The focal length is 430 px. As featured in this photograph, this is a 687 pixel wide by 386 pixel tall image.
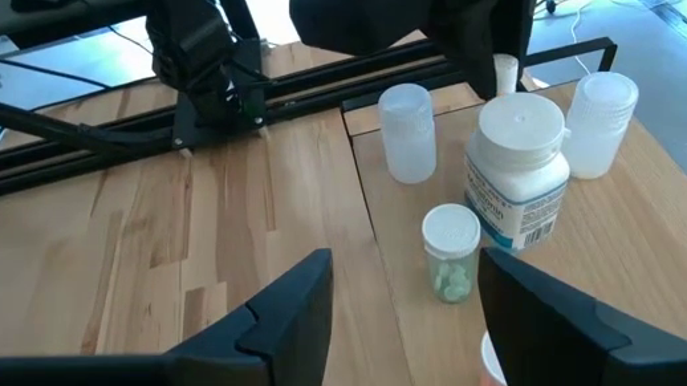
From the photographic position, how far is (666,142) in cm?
141.2

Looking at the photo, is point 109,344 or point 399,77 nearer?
point 109,344

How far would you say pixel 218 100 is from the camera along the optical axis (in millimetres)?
553

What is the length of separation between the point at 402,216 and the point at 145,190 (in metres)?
0.401

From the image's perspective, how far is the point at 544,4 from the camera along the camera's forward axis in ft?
6.701

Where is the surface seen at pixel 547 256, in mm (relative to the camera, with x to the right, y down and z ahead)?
(117, 37, 239)

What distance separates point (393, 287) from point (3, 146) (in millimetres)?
685

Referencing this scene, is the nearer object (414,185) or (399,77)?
(414,185)

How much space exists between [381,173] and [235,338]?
0.799 ft

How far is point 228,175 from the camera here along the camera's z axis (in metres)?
0.543

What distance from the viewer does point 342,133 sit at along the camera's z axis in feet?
1.799

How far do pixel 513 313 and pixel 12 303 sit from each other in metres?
0.568

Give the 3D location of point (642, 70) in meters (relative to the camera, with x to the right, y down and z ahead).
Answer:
(1.208, -0.493, 1.643)

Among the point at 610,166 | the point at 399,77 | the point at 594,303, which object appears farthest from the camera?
the point at 399,77

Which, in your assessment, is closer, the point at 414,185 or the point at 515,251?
the point at 515,251

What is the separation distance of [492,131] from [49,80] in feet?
2.697

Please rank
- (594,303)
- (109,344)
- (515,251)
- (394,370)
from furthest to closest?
1. (109,344)
2. (394,370)
3. (515,251)
4. (594,303)

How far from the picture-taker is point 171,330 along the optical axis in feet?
1.397

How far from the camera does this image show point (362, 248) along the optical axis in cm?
43.8

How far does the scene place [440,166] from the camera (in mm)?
293

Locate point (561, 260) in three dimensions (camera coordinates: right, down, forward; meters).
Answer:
(0.124, 0.038, 0.235)

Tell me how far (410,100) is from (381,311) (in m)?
0.217

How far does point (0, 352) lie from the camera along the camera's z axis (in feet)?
1.474
